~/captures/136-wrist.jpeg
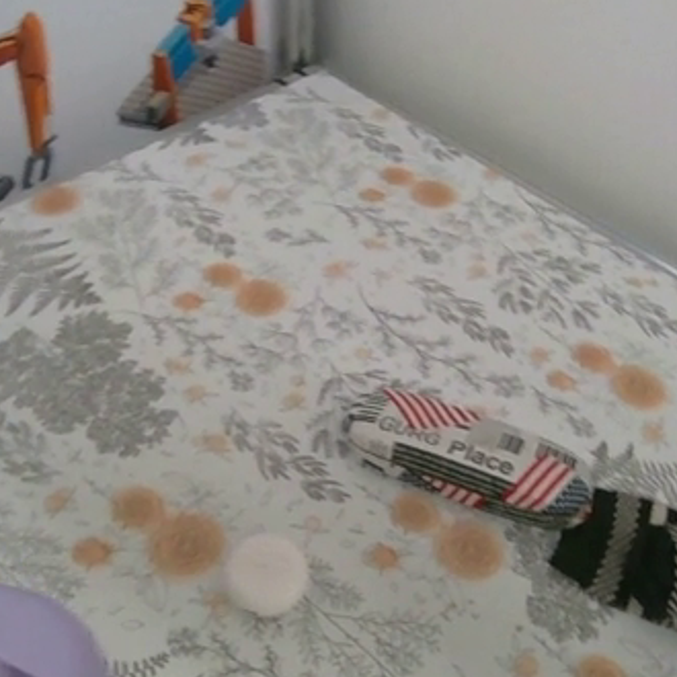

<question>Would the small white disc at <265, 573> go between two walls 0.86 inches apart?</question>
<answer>No.</answer>
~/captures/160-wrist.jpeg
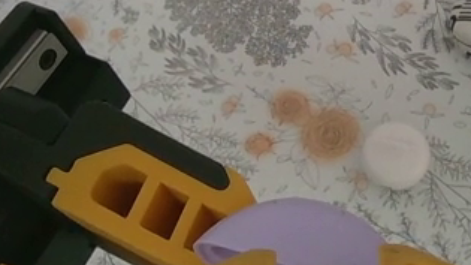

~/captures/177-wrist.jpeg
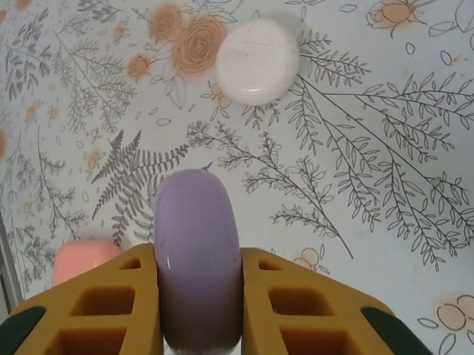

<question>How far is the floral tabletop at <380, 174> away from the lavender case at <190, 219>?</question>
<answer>4.7 inches.</answer>
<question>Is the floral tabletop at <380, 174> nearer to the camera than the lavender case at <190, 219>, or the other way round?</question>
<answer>The lavender case.</answer>
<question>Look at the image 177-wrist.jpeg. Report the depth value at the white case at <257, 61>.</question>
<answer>7.5 inches.</answer>
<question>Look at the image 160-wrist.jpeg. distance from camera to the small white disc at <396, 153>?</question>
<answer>16.3 inches.</answer>
